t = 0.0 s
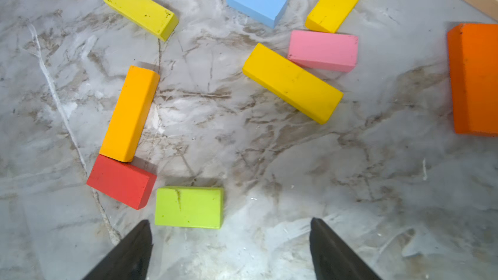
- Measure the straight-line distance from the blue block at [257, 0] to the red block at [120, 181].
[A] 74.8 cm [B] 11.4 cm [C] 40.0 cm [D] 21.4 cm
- D
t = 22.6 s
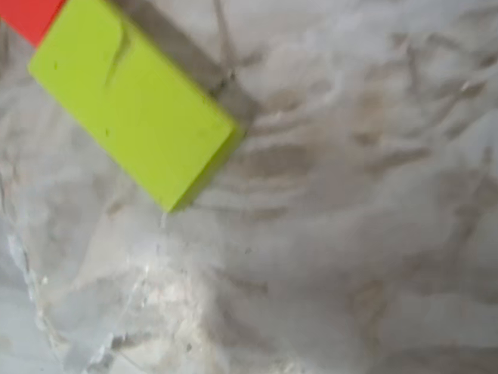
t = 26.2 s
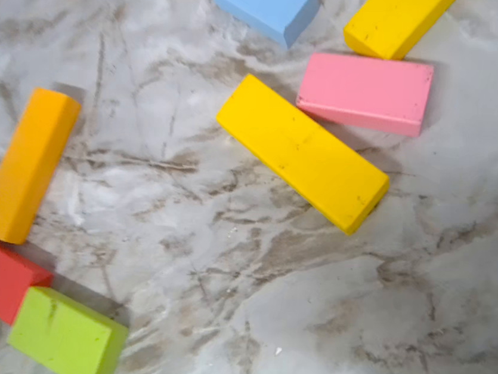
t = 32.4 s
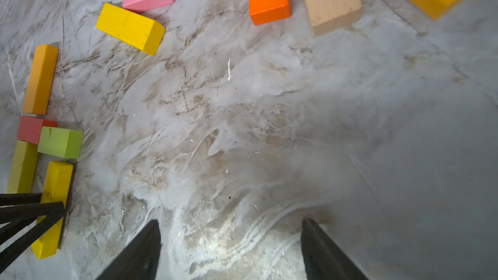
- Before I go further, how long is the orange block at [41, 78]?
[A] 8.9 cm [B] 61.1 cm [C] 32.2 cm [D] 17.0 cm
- A
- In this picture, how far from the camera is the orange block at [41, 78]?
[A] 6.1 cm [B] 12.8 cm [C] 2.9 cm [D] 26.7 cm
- D
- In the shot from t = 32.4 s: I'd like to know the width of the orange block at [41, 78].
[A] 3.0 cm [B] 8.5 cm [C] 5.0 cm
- A
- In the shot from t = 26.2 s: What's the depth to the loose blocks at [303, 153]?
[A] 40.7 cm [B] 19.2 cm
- B
